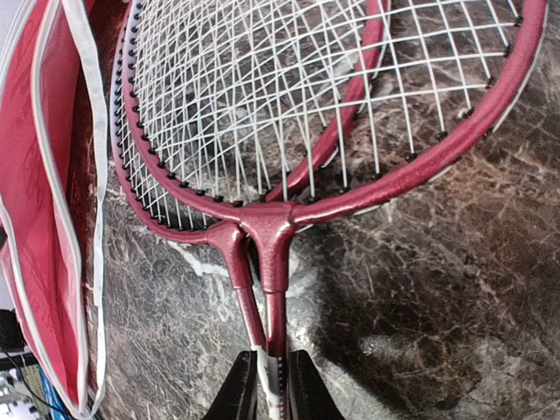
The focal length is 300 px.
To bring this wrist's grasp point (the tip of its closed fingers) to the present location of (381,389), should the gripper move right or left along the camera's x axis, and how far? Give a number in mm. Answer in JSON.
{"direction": "right", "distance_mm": 37}

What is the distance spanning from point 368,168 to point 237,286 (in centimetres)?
5.9

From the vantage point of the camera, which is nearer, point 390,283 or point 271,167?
point 390,283

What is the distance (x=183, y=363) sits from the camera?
0.515ft

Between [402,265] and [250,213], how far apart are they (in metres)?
0.05

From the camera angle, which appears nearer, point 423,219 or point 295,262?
point 423,219

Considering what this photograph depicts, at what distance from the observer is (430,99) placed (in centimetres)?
7.5

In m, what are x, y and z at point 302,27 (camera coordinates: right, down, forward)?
(0.012, -0.071, 0.101)

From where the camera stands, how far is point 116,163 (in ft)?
0.60

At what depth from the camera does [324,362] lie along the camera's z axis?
0.10 metres

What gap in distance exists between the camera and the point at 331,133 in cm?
9.2

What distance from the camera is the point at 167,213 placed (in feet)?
0.50

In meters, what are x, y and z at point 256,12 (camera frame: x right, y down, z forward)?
(-0.007, -0.089, 0.114)

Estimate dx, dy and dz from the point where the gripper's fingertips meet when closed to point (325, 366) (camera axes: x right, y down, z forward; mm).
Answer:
(19, 6, 6)

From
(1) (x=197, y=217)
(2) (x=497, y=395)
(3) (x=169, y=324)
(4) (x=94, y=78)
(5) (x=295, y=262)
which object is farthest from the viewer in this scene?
(4) (x=94, y=78)

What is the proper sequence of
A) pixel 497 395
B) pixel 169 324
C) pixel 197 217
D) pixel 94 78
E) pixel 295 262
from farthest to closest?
1. pixel 94 78
2. pixel 169 324
3. pixel 197 217
4. pixel 295 262
5. pixel 497 395

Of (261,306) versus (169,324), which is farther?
(169,324)

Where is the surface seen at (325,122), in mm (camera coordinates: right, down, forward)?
(18, -30, 97)

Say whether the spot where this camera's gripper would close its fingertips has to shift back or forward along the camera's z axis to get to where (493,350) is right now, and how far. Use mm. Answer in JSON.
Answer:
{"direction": "back", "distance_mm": 30}

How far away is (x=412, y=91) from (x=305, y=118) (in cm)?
3.8

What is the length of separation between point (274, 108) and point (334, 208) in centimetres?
5.1

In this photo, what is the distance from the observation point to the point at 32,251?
283mm

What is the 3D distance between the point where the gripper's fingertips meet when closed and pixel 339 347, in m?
0.02

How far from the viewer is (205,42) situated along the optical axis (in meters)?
0.14

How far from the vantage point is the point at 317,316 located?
102 mm

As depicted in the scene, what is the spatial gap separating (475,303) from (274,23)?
0.411 ft

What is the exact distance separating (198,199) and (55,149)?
269mm
